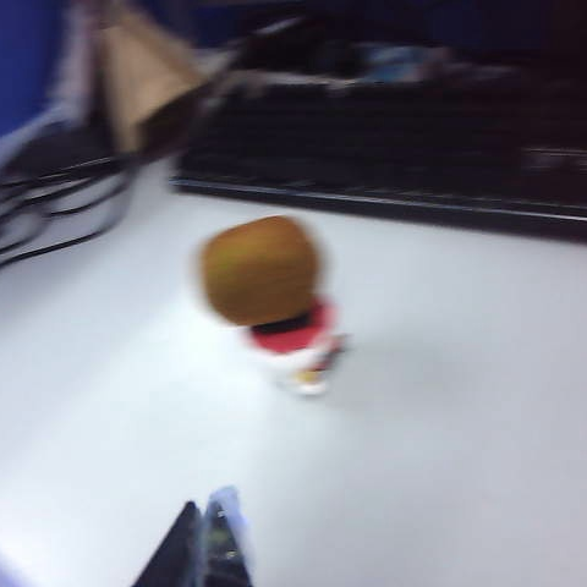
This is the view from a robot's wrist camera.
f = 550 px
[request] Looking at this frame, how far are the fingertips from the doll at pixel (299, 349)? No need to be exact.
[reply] 21 centimeters
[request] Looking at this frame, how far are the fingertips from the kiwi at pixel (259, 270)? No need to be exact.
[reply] 18 centimeters
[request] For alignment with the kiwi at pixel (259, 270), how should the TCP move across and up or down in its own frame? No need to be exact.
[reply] 1 centimeter right / 5 centimeters down
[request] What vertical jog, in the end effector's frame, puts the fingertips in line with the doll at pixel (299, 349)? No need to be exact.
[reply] 10 centimeters down
